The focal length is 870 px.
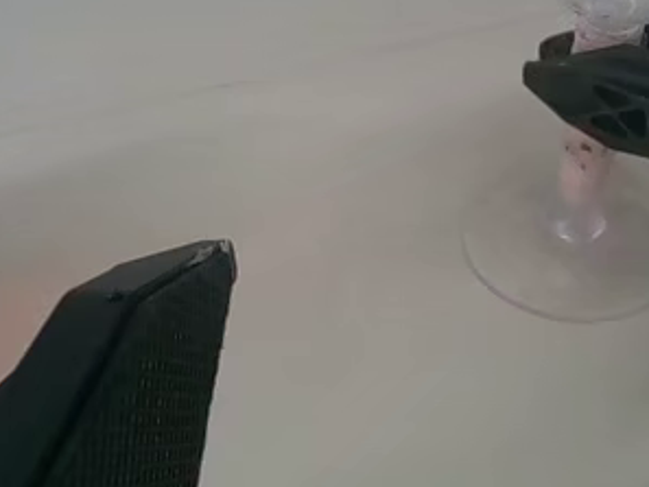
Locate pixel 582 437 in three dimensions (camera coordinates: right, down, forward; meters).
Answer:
(0.063, 0.048, 0.209)

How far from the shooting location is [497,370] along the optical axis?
0.23 metres

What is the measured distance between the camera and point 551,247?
0.845 feet

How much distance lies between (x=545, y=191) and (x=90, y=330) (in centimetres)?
21.9

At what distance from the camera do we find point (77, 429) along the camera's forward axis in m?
0.07

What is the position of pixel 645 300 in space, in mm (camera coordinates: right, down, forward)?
(92, 17, 241)

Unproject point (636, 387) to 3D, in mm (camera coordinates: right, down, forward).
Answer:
(81, 38, 218)

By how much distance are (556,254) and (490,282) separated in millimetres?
24

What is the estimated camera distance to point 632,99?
19.9 cm

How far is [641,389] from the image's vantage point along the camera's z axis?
0.22m

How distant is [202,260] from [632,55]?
14.5 cm

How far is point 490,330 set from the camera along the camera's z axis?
0.23 metres

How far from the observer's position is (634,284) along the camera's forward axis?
245mm

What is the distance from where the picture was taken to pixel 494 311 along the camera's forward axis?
9.47 inches

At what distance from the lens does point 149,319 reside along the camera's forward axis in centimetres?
8.3
